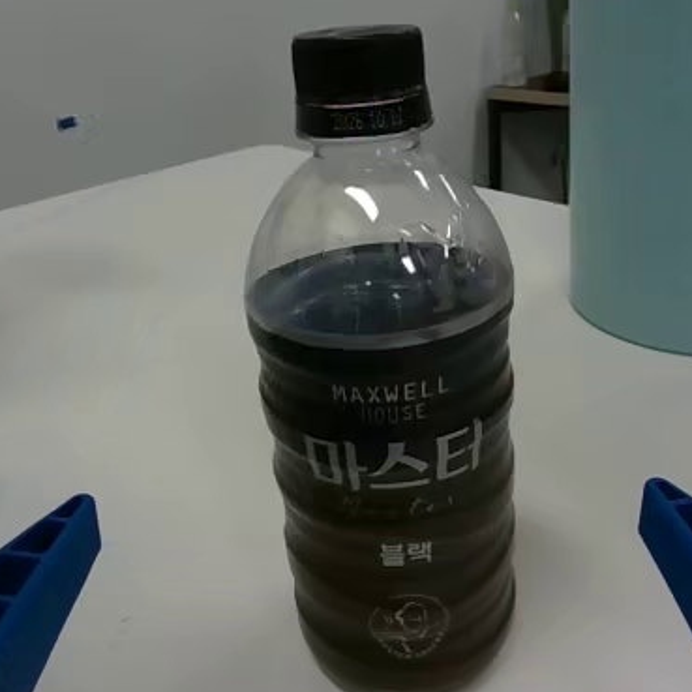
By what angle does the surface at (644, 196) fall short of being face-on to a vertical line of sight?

about 88°

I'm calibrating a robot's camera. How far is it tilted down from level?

about 27°

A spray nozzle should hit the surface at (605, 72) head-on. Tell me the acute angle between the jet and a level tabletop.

about 1°

